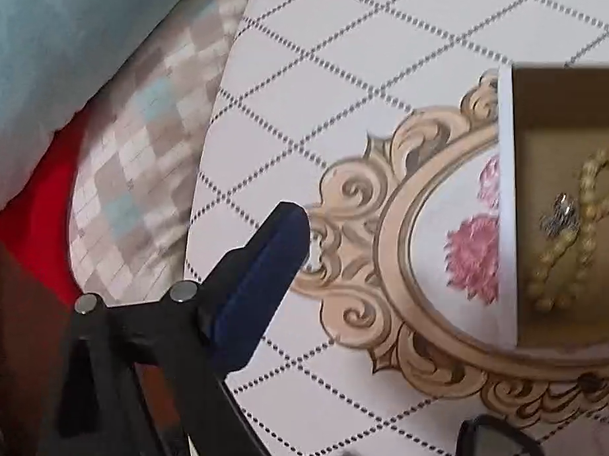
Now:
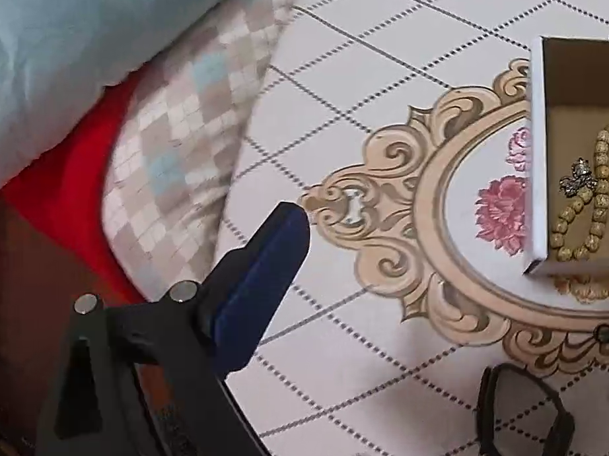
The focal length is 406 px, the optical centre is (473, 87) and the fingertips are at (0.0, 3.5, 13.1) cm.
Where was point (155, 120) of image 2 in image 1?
[107, 161]
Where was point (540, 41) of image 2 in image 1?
[509, 70]
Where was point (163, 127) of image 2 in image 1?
[115, 168]
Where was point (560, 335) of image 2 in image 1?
[541, 386]
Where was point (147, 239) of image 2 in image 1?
[115, 286]
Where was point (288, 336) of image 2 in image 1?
[261, 386]
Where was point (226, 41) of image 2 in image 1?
[172, 64]
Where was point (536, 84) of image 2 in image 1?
[504, 118]
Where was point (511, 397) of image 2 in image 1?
[491, 446]
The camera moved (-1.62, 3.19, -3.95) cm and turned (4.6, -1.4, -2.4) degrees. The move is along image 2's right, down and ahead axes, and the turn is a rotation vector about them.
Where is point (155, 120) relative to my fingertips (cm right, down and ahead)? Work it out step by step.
Same point in image 1: (107, 161)
Lens distortion: too large to triangulate
Estimated depth ~ 23.5 cm
Right of the camera ~ -23.9 cm
Down from the camera ~ 2.5 cm
Offset = (right, down, depth) - fingertips = (-23.9, 2.5, 23.5) - (0.0, 3.5, 13.1) = (-23.9, -1.0, 10.4) cm
Between the fingers? no
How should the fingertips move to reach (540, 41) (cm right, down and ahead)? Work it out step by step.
Same point in image 1: (509, 70)
Lens distortion: small
Corrected for the turn = (509, 70) rotated by (-4.6, 1.4, 2.4) degrees = (519, 104)
Parallax in y = 104 - 41 = 63 px
Pixels from centre = 104 - 87 = 17 px
Depth = (focal length * move down - pixels from centre * move ahead) / parallax = (406 * 3.19 - 17 * (-3.95)) / 63 = (1295.14 - (-67.15)) / 63 = 1362.29 / 63 = 21.6 cm
Right of the camera = (x - centre x) * depth / focal length = (540 - 473) * 21.6 / 406 = 3.6 cm
Down from the camera = (y - centre y) * depth / focal length = (41 - 87) * 21.6 / 406 = -2.4 cm
Offset = (right, down, depth) - fingertips = (3.6, -2.4, 21.6) - (0.0, 3.5, 13.1) = (3.6, -5.9, 8.5) cm
Between the fingers? no
